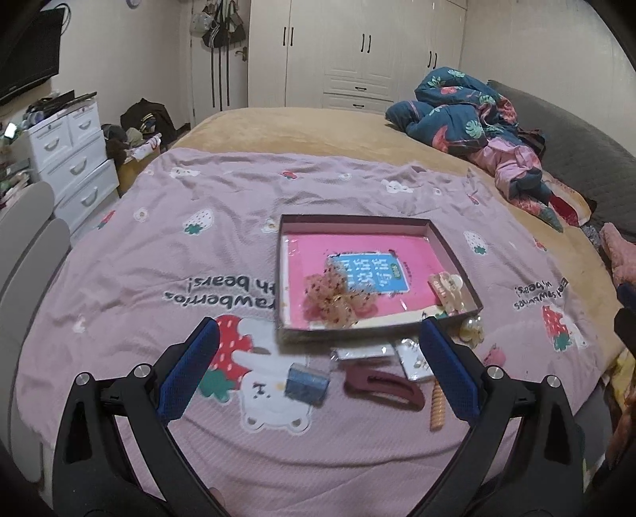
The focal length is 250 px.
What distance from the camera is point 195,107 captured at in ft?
8.328

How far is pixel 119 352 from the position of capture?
8.92 inches

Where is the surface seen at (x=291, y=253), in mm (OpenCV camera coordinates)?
(-43, 0, 411)

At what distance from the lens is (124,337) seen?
245 millimetres

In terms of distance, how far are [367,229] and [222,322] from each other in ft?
1.012

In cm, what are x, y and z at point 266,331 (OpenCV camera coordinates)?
(-6.6, 10.1, 30.1)

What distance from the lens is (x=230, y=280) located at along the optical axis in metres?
0.343

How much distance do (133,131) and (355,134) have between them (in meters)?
1.601

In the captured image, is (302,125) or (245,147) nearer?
(245,147)

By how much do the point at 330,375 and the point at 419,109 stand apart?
1.397 meters

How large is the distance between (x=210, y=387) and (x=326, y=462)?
0.150 m

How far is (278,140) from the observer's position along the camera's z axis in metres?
0.867

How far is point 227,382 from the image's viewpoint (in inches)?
9.32

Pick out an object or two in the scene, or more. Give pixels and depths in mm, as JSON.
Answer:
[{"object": "sheer pink bow", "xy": [338, 302], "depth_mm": 311}, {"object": "orange comb clip", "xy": [437, 405], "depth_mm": 225}, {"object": "maroon hair clip", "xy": [383, 390], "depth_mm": 235}, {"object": "pink strawberry blanket", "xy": [158, 254], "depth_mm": 359}, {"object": "shallow box", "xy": [455, 254], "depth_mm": 392}, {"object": "blue packet", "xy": [307, 382], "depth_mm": 225}]

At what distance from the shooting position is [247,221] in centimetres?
43.8

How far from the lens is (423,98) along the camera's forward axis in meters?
1.142

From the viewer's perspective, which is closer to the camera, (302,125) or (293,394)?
(293,394)

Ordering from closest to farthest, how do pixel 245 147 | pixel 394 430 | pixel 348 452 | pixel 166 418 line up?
pixel 166 418 → pixel 348 452 → pixel 394 430 → pixel 245 147
